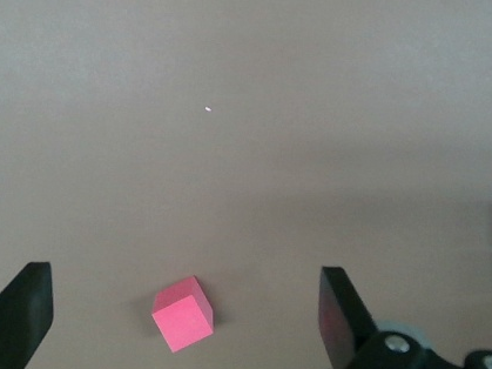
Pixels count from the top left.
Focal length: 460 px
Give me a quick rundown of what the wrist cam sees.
A pink block sits on a plain grey-beige surface, between two dark gripper fingers at the lower edges of the view. There's also a tiny white speck on the surface, and the rest is empty apart from soft shadows.
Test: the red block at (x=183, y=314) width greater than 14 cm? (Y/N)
N.
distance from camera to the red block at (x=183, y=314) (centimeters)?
58.6 cm.
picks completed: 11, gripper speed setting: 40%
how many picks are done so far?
11 picks have been completed.
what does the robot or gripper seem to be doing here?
Probably picking up a block
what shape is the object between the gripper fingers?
It looks like a cube.
